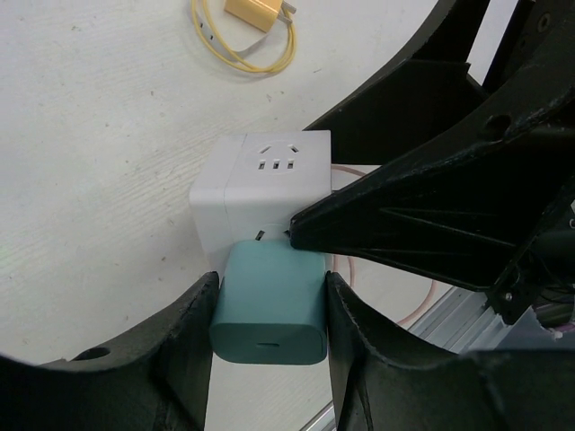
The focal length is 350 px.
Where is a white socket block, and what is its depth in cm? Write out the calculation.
Location: (258, 179)
Endpoints: (195, 223), (330, 141)
Apparent size = sqrt((330 - 195)^2 + (223 - 141)^2) = 158 px
Physical size: about 7.0 cm
Depth = focal length * physical size / apparent size = 350 * 7.0 / 158 = 15.5 cm
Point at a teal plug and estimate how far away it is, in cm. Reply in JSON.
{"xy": [268, 321], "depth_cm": 11.7}
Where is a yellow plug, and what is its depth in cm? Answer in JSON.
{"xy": [260, 13], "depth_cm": 28.7}
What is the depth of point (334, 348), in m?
0.110
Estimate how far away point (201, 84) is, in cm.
29.8
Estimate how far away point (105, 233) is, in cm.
25.7
